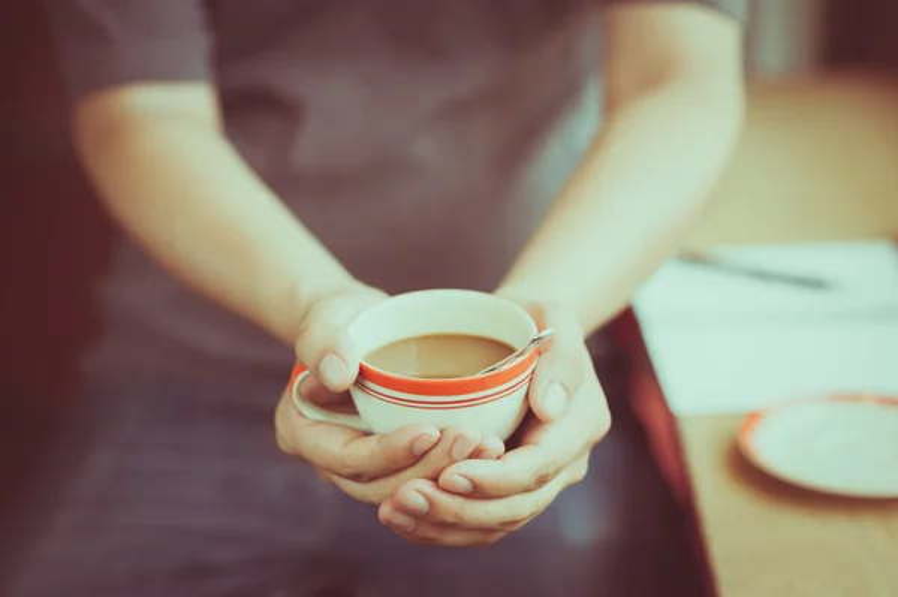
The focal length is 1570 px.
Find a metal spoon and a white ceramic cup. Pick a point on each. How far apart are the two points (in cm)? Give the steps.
Metal spoon: pixel (520, 352), depth ≈ 70.9 cm
White ceramic cup: pixel (436, 395), depth ≈ 69.3 cm
Gap in the image plane ≈ 4.2 cm
Depth gap = 70.9 - 69.3 = 1.6 cm
Distance = √(gap in the image plane² + depth gap²) = √(4.2² + 1.6²) = 4.5 cm
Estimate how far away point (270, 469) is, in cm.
95.6
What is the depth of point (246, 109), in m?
1.04
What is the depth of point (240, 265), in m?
0.91
